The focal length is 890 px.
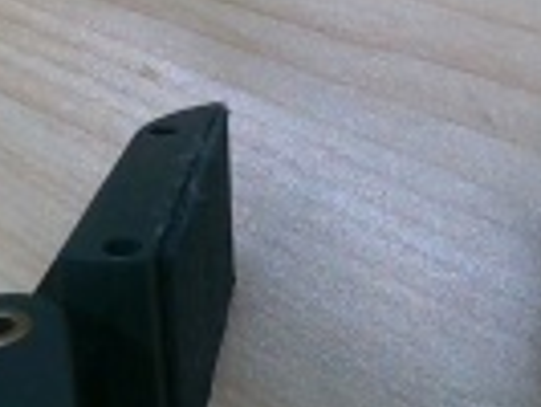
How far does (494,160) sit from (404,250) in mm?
18

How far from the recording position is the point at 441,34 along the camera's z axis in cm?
12.5

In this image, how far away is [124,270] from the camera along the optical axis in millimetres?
70

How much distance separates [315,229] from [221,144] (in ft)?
0.07

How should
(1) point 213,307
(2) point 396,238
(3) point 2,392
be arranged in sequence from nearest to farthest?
1. (3) point 2,392
2. (1) point 213,307
3. (2) point 396,238

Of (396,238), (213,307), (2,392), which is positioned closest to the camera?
(2,392)

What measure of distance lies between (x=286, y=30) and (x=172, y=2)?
18 mm

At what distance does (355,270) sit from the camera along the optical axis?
0.360 ft

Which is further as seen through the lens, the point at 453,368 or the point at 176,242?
the point at 453,368

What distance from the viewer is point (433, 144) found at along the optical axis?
11.7 centimetres

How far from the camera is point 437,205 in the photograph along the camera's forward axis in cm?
11.3

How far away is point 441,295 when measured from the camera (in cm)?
10.8

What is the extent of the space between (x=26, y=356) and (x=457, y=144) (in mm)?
69

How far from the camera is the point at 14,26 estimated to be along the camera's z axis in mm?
130

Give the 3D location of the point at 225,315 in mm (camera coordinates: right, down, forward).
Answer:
(-5, 13, 105)

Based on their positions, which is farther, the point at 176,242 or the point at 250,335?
the point at 250,335

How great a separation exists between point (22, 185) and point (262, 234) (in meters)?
0.03

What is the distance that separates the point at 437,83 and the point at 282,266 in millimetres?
34

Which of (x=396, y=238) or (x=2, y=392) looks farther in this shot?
(x=396, y=238)

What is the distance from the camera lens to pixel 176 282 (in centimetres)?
7.4

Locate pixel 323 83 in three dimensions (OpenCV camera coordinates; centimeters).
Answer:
(0.8, -1.7, 12.2)

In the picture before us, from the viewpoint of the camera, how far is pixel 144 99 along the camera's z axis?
0.12 meters

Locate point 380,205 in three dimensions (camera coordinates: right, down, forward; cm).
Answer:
(1.4, 0.0, 11.3)
